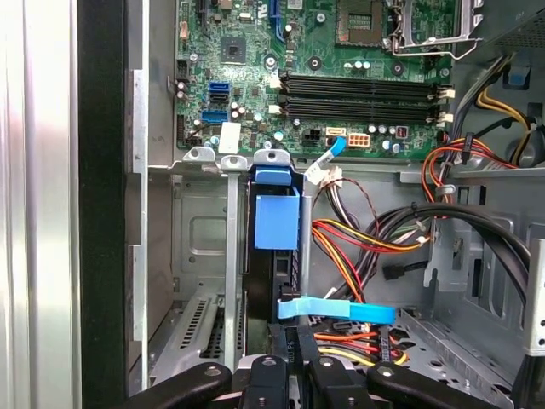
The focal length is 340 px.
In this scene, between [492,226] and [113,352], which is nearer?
[113,352]

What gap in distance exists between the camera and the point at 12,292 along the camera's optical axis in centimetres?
31.3

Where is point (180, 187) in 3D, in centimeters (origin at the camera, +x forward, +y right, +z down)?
(31.1, -8.5, -2.0)

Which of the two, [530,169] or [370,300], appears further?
[370,300]

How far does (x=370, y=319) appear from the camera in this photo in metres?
0.16

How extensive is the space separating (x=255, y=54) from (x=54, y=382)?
1.190 ft

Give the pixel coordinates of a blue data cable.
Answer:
[341, 309]

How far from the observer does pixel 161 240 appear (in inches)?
10.58

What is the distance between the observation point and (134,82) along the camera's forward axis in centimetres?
14.4

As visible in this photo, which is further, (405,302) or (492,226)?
(405,302)

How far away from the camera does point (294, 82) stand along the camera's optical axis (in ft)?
0.95

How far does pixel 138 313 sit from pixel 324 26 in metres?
0.27

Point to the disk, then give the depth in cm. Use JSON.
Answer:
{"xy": [275, 255], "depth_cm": 16.7}

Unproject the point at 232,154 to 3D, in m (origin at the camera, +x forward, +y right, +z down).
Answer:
(0.236, -0.028, -0.038)

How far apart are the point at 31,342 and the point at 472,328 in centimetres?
39.6

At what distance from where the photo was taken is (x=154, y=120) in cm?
23.9

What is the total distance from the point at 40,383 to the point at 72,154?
0.22 m

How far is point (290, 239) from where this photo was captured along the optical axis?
16.4 cm

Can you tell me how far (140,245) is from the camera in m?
0.15
